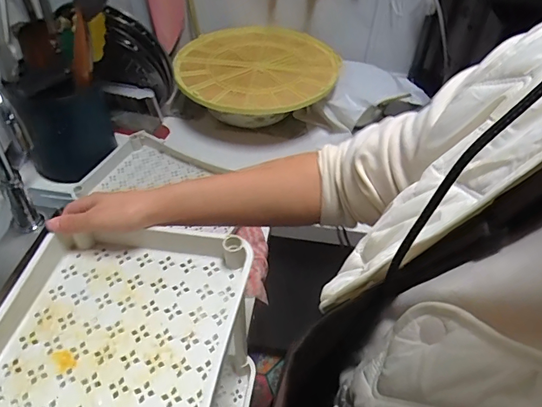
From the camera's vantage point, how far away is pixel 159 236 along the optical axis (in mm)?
473

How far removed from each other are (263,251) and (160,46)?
542mm

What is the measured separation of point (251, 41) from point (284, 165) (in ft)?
2.505

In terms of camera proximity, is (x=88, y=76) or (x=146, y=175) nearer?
(x=88, y=76)

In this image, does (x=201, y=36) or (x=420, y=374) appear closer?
(x=420, y=374)

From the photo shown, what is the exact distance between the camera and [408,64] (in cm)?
115.4

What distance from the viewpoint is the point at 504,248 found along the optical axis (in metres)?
0.231

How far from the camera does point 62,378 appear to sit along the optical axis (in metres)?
0.395

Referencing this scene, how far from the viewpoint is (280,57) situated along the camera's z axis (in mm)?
1057

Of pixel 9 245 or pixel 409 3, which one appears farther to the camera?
pixel 409 3

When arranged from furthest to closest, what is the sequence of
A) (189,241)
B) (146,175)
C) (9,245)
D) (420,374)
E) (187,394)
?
(146,175) > (9,245) > (189,241) > (187,394) > (420,374)

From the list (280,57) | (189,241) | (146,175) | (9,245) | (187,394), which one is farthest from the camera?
(280,57)

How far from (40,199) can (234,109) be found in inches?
18.12

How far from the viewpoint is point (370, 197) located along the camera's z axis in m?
0.395

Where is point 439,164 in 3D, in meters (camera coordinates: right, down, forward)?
(0.109, -0.025, 0.278)

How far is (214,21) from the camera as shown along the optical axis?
1.110 m

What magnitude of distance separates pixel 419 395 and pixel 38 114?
33.07 inches

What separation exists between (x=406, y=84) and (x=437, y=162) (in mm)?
966

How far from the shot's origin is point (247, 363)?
0.641 m

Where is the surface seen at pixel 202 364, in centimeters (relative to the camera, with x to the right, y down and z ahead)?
(-6.4, 15.1, 40.1)

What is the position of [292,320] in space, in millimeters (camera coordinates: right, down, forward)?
(58, 316, 1155)

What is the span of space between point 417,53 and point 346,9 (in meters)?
0.226

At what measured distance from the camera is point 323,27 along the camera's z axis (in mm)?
1093
